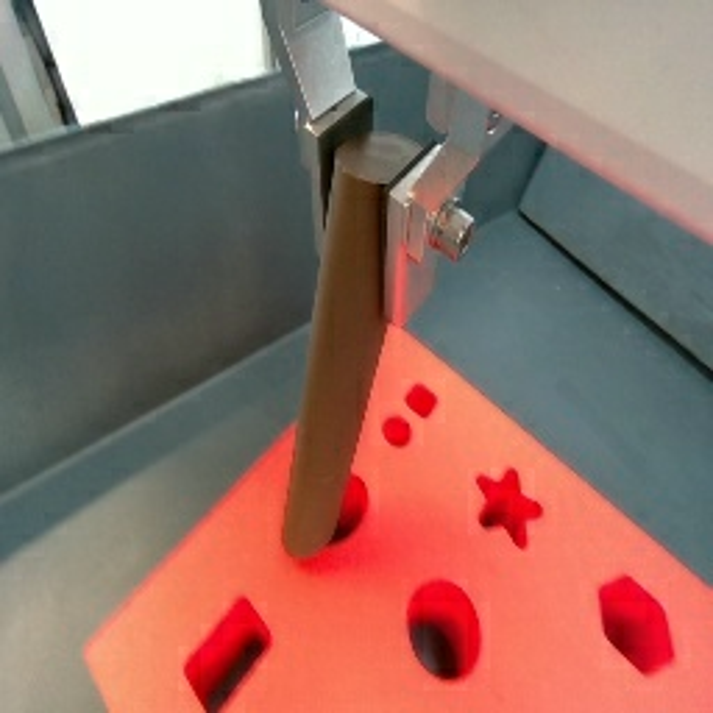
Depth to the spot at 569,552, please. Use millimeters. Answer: 229 millimeters
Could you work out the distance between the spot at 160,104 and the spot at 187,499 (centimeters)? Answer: 19.0 centimeters
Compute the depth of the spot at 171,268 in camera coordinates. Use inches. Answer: 11.8 inches
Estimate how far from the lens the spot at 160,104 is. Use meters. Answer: 0.267 meters
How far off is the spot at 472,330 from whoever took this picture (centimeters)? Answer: 38.3 centimeters
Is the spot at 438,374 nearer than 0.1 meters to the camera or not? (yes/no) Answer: no
